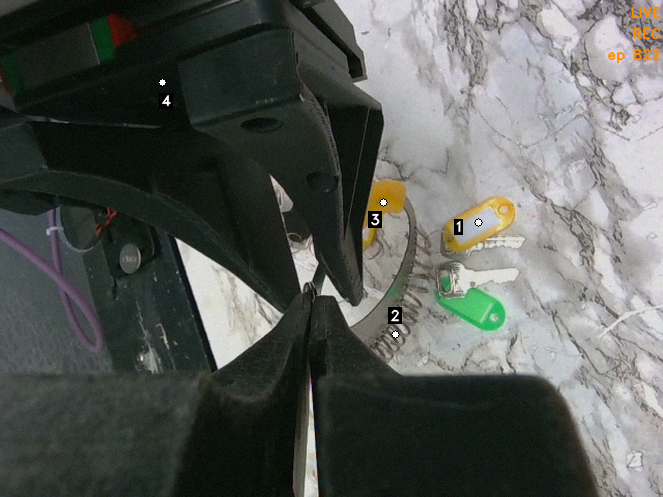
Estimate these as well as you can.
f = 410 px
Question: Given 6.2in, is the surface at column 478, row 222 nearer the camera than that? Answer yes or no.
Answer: No.

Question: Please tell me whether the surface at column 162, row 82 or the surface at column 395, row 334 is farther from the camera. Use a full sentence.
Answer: Between the surface at column 162, row 82 and the surface at column 395, row 334, the greater distance from the camera belongs to the surface at column 395, row 334.

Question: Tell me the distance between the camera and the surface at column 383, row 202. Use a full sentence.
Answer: In camera coordinates, the surface at column 383, row 202 has a depth of 11.3in.

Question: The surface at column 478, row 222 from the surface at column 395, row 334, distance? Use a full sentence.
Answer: Going straight from the surface at column 478, row 222 to the surface at column 395, row 334 covers 3.9in.

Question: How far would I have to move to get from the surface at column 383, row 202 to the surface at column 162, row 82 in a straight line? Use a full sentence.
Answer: The distance of the surface at column 383, row 202 from the surface at column 162, row 82 is about 8.5in.

